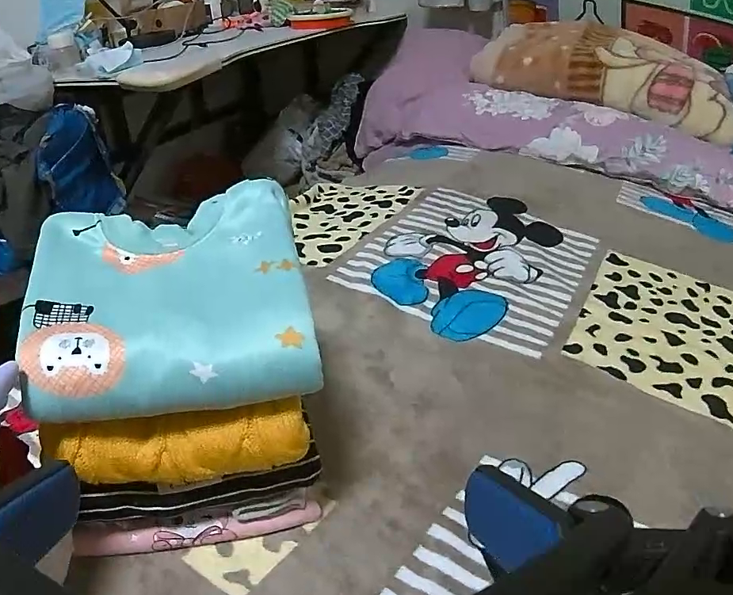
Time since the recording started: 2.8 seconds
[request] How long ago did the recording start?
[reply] 2.8 seconds
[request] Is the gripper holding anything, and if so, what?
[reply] Nothing that can be seen
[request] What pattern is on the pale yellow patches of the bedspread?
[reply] They have irregular black spots, like an animal print.
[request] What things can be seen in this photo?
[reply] A stack of folded clothes on a bed with a cartoon bedspread, pillows, a cluttered table, some bags and parts of a gripper are in view.
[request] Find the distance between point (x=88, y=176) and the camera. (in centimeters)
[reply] About 111.5 centimeters
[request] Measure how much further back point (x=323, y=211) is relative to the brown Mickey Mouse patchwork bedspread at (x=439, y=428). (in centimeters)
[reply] About 40.6 centimeters
